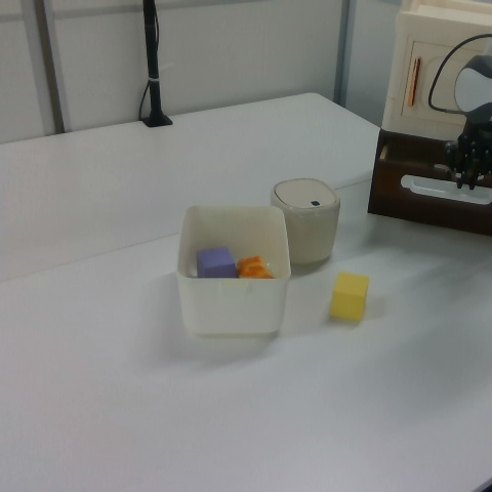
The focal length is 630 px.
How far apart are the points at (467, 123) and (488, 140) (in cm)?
5.0
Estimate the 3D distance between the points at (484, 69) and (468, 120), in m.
0.217
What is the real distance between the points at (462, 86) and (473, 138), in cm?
19.8
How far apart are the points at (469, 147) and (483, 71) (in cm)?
26.2
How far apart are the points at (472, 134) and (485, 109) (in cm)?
20.3
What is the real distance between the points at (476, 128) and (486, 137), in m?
0.025
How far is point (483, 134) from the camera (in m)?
1.128
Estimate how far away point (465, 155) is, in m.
1.193
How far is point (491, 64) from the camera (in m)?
0.931
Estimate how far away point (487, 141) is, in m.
1.137
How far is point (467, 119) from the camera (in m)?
1.146
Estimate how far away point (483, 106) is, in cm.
94.0
